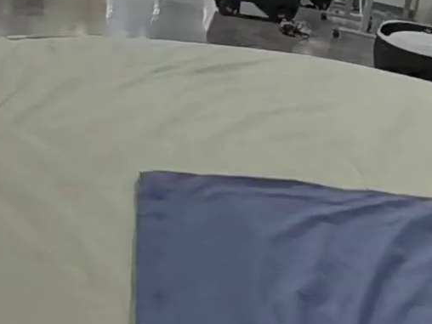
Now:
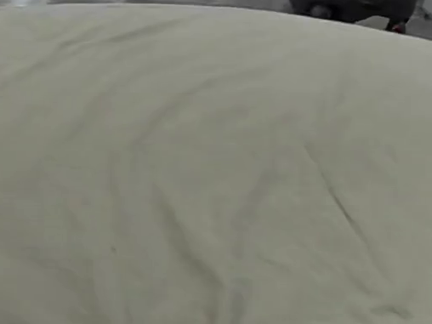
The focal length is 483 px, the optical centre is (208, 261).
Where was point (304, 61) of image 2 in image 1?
[369, 103]
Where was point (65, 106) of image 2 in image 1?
[151, 114]
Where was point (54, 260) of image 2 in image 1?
[125, 218]
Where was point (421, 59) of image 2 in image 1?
out of view
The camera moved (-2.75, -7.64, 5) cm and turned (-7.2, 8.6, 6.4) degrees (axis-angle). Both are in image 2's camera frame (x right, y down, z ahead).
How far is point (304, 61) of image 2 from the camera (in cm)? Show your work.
Same point in image 1: (369, 103)
Lens distortion: too large to triangulate
Estimated depth ≈ 71.0 cm
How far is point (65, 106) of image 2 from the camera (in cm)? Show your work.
Same point in image 1: (151, 114)
Lens distortion: too large to triangulate
Estimated depth ≈ 51.3 cm
